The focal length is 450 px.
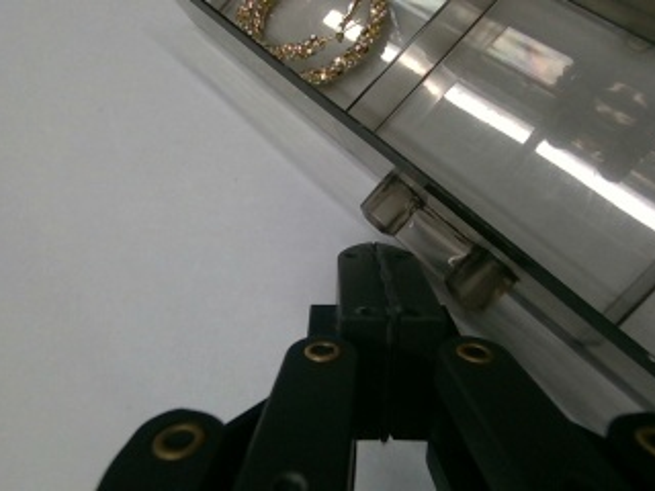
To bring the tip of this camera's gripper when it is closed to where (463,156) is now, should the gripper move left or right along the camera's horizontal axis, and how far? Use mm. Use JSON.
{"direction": "right", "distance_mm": 26}

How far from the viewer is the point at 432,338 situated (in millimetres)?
71

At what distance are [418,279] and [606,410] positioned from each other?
0.151ft

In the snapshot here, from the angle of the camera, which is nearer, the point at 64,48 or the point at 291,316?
the point at 291,316

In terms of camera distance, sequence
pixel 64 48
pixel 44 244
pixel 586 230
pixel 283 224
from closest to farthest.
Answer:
1. pixel 586 230
2. pixel 283 224
3. pixel 44 244
4. pixel 64 48

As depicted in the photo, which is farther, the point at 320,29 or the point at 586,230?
the point at 320,29

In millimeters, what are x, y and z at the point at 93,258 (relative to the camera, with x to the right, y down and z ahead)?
(-74, 4, 139)

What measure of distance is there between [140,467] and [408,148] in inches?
3.74

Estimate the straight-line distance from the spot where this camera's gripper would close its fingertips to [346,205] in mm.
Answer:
19

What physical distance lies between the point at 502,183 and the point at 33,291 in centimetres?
14.5

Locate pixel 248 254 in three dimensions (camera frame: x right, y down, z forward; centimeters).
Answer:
(-2.2, 0.3, 12.4)

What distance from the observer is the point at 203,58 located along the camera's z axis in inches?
5.73

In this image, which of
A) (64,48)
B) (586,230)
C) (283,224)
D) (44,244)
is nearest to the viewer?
(586,230)

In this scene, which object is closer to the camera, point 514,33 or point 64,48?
point 514,33

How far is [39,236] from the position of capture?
0.484ft

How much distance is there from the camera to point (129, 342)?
12.8 centimetres

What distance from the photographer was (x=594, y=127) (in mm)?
106

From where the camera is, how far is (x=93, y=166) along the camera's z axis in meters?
0.148

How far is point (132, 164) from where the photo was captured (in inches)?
5.65

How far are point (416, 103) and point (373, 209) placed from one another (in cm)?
4.6

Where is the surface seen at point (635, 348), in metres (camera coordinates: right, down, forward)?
(0.061, 0.021, 0.088)

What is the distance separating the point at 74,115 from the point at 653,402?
0.182 meters

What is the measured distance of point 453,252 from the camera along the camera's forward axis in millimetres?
90

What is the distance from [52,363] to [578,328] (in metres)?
0.144

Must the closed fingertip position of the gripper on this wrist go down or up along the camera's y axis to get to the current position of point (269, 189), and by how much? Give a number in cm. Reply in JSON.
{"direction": "up", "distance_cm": 2.3}

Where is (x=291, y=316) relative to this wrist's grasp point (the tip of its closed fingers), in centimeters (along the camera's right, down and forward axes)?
(-1.8, 1.2, 0.3)

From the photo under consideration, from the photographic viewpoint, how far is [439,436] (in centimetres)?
7.0
